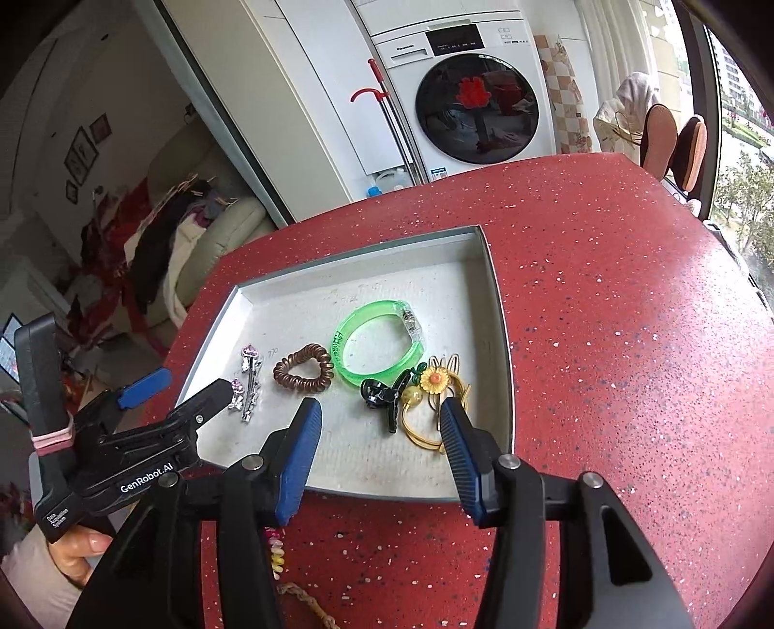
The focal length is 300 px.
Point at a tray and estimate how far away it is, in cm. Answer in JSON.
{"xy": [441, 271], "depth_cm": 26.3}
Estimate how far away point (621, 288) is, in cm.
18.0
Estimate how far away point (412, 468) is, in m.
0.17
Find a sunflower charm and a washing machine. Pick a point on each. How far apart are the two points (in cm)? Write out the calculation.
Sunflower charm: at (434, 379), depth ≈ 18.6 cm
Washing machine: at (458, 86), depth ≈ 80.4 cm
Difference across the image ≈ 97.9 cm
Depth difference = 80.4 - 18.6 = 61.8 cm
Straight-line distance = √(difference across the image² + depth difference²) = √(97.9² + 61.8²) = 115.8 cm
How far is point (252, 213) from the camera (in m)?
1.02
